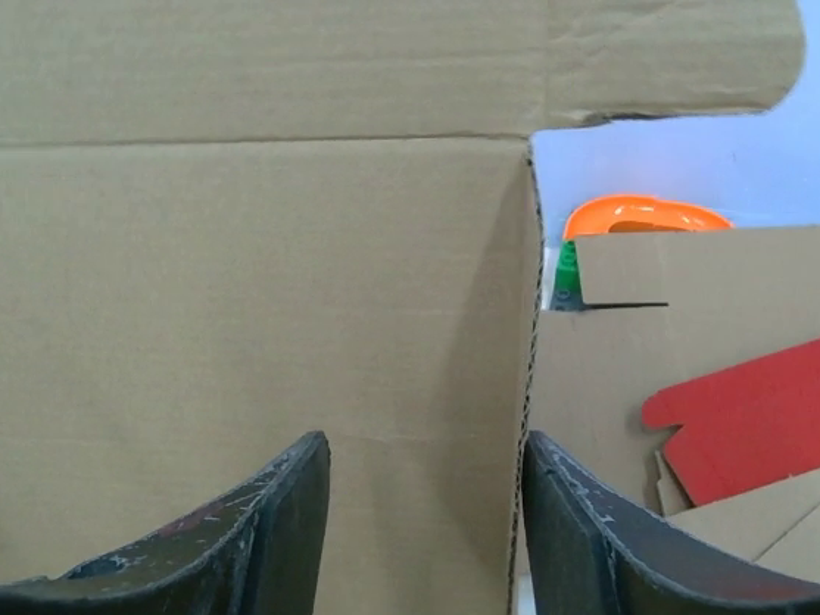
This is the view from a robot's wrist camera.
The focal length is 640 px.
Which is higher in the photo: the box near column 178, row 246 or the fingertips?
the box near column 178, row 246
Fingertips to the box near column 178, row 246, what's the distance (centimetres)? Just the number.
8.6
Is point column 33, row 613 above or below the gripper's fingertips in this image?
below
